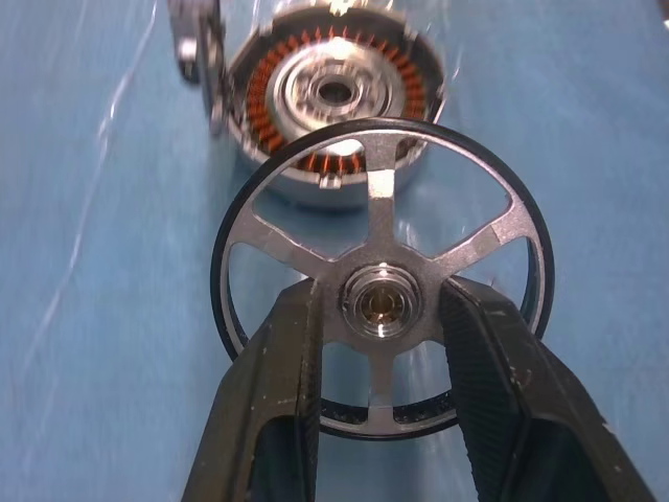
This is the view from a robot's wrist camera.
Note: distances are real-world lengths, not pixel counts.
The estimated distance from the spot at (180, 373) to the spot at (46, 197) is 0.11 meters.
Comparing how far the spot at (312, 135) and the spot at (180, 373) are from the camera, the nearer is the spot at (312, 135).
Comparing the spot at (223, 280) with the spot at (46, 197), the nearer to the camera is the spot at (223, 280).
